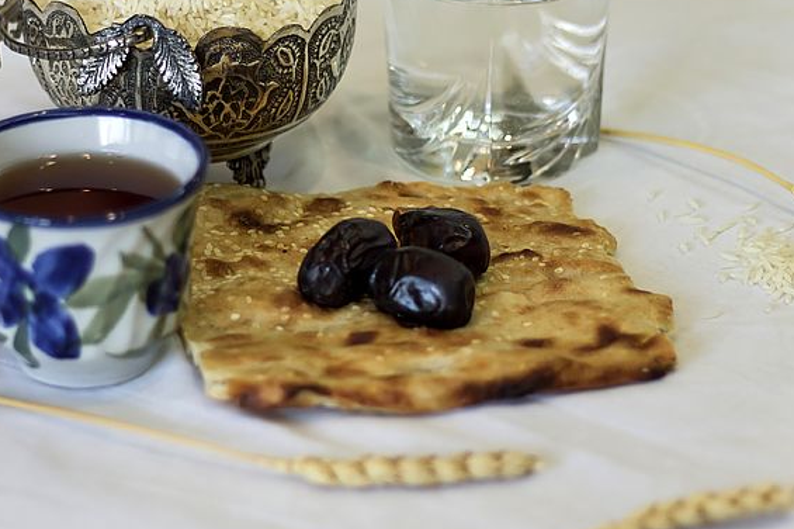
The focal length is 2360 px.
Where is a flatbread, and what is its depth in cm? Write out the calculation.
Position in the image: (397, 363)
Endpoints: (186, 300), (671, 313)
Size in the image = sqrt((671 - 186)^2 + (313 - 300)^2) = 485 px
Physical size: about 15.0 cm
Depth = focal length * physical size / size in the image = 2360 * 15.0 / 485 = 73.0 cm
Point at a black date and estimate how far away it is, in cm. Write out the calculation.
Position in the image: (423, 287)
Endpoints: (371, 273), (472, 303)
Size in the image = sqrt((472 - 371)^2 + (303 - 273)^2) = 105 px
Physical size: about 3.2 cm
Depth = focal length * physical size / size in the image = 2360 * 3.2 / 105 = 71.9 cm
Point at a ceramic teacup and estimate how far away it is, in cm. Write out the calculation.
Position in the image: (80, 260)
Endpoints: (75, 111), (86, 384)
Size in the image = sqrt((86 - 75)^2 + (384 - 111)^2) = 273 px
Physical size: about 8.1 cm
Depth = focal length * physical size / size in the image = 2360 * 8.1 / 273 = 70.0 cm
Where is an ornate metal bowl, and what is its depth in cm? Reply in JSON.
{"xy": [163, 61], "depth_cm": 76.2}
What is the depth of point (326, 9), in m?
0.783
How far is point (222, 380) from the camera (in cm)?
70.2
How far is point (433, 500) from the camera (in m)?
0.671
